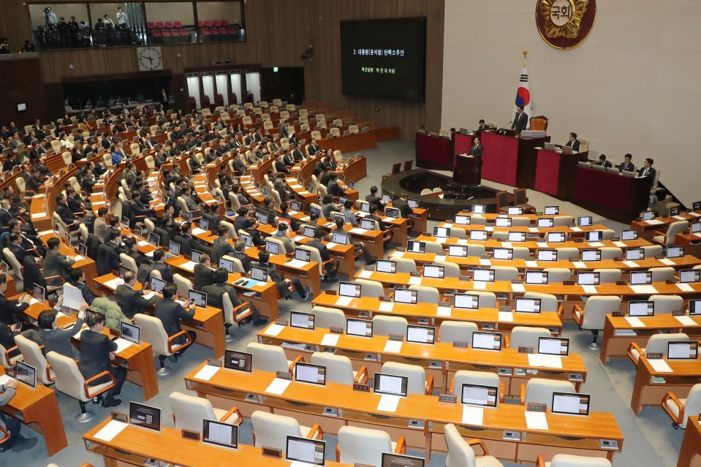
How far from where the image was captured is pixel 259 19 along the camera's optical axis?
31.8 metres

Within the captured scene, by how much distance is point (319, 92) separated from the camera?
108ft

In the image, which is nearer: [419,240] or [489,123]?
[419,240]

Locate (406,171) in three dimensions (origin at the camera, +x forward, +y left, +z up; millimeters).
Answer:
(21250, -2004, 2215)

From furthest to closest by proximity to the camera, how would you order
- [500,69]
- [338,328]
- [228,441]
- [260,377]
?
[500,69] → [338,328] → [260,377] → [228,441]

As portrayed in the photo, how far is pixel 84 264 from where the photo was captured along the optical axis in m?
10.8

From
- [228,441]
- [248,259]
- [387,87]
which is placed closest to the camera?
[228,441]

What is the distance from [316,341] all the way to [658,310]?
17.4 feet

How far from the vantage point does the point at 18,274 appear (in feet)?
36.4

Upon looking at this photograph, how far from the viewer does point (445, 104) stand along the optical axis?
80.9 ft

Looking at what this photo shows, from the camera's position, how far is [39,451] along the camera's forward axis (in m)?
7.17

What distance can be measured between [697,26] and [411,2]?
12.8m

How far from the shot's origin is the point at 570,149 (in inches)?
690

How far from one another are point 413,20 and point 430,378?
21379 millimetres

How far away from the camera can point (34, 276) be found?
10.1 m

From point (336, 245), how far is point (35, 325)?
583cm

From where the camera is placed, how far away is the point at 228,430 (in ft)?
19.1

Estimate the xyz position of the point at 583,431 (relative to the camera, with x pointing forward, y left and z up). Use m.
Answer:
(6.01, -2.38, -2.02)

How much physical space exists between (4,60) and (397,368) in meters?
23.5

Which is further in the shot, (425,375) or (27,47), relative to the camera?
(27,47)

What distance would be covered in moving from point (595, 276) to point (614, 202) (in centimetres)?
674

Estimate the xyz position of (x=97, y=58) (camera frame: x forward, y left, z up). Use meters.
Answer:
(27.75, 11.89, 8.23)

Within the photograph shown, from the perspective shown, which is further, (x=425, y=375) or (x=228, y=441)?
(x=425, y=375)
